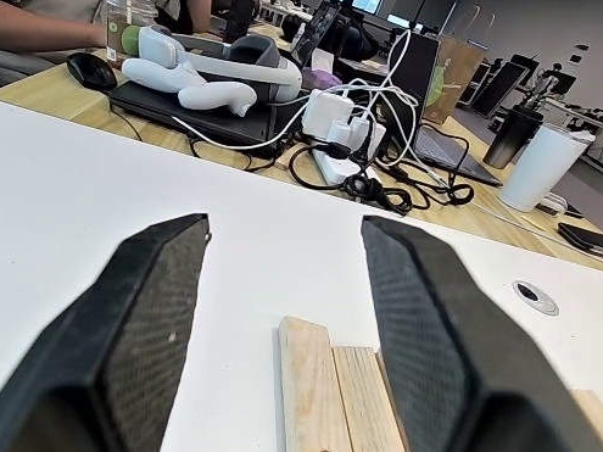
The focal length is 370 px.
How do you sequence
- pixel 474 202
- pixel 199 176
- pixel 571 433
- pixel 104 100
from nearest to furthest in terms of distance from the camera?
1. pixel 571 433
2. pixel 199 176
3. pixel 104 100
4. pixel 474 202

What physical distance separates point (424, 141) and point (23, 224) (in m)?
0.899

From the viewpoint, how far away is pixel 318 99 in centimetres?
62.8

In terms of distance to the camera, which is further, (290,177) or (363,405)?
(290,177)

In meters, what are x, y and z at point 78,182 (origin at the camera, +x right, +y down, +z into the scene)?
(-0.221, -0.043, 0.356)

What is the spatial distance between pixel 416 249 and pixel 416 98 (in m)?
0.790

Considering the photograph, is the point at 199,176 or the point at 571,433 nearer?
the point at 571,433

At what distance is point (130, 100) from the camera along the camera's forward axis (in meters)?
0.518

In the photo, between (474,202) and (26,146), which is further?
(474,202)

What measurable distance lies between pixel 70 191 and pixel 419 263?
0.365 m

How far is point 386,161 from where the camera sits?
777 mm

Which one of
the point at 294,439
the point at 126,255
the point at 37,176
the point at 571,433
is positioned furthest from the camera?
the point at 37,176

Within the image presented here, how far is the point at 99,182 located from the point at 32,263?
127 mm

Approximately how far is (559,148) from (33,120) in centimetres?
86.4

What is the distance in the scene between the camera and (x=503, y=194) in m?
0.816

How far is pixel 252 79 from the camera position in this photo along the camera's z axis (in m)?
0.631

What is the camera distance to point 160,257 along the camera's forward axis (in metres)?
0.070

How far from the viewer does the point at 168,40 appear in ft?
1.857

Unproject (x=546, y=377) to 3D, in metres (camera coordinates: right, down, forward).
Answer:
(0.033, 0.021, 0.053)

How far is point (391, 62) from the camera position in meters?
0.708

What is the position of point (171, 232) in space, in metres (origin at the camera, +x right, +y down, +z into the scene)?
(-0.029, 0.001, 0.080)

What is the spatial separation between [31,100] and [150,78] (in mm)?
161

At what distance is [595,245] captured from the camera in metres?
0.725
